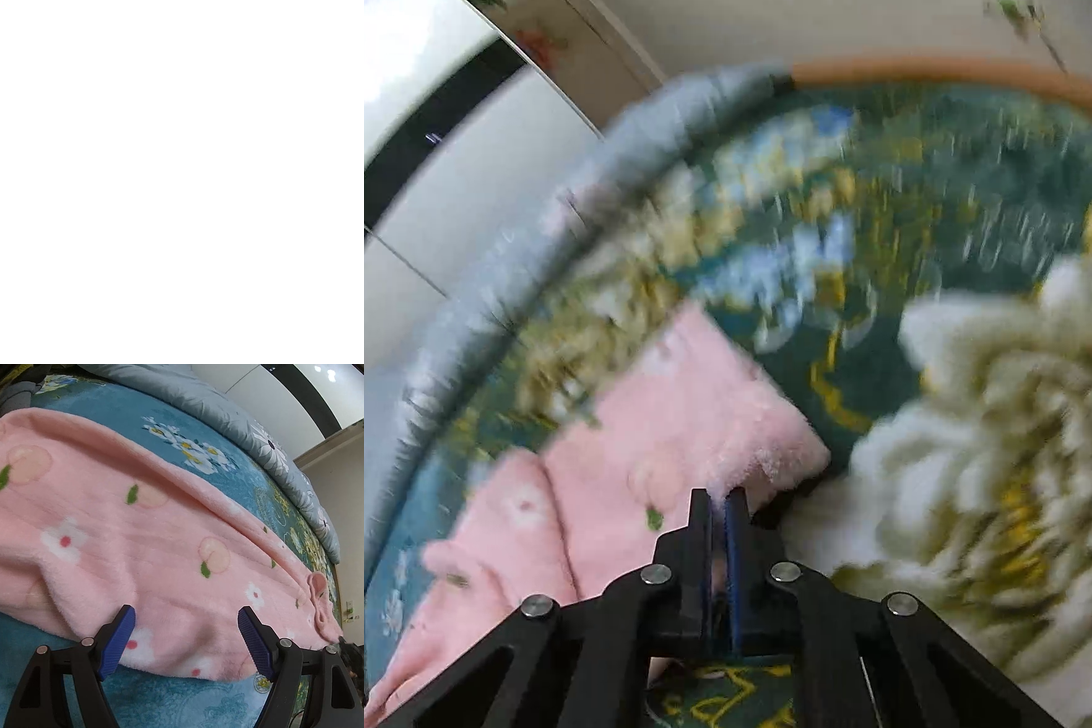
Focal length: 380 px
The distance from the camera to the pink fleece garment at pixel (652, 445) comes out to 19.8 centimeters.
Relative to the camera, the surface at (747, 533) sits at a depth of 9.4 centimeters.
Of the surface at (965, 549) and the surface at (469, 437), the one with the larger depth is the surface at (469, 437).
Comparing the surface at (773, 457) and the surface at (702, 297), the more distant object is the surface at (702, 297).
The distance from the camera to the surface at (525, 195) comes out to 144.5 centimeters.
